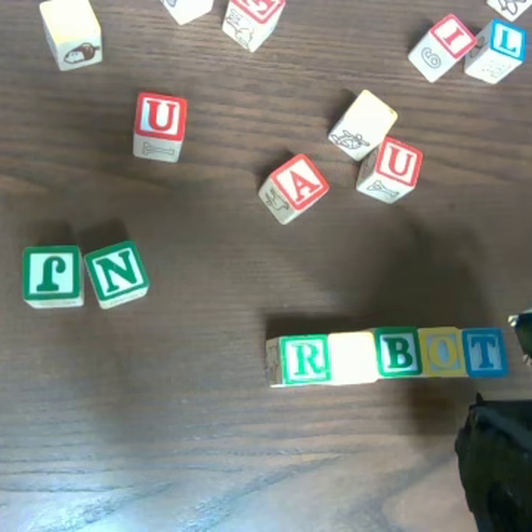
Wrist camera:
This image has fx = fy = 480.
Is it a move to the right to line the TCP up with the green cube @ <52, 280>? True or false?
false

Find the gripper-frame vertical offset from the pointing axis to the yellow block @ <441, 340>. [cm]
9.9 centimeters down

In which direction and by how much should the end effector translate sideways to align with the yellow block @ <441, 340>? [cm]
13.5 centimeters to the right

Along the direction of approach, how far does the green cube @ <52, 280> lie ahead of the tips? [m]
0.160 meters

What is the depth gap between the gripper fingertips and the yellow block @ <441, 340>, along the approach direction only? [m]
0.175 meters

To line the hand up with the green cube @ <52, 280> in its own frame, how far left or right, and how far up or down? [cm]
9.2 centimeters to the left / 4.9 centimeters down

